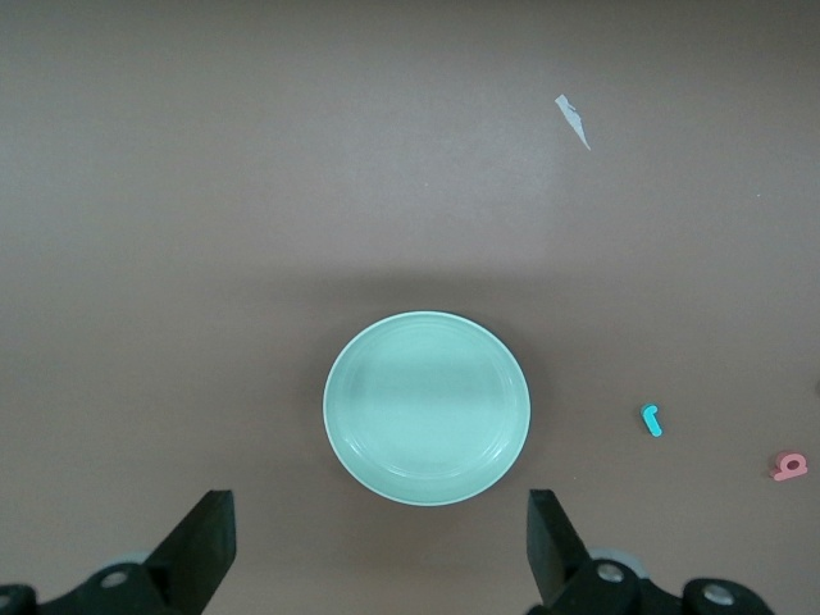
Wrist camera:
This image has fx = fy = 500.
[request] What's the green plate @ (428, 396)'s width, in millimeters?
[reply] about 197 mm
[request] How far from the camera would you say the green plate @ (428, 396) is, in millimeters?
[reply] about 494 mm
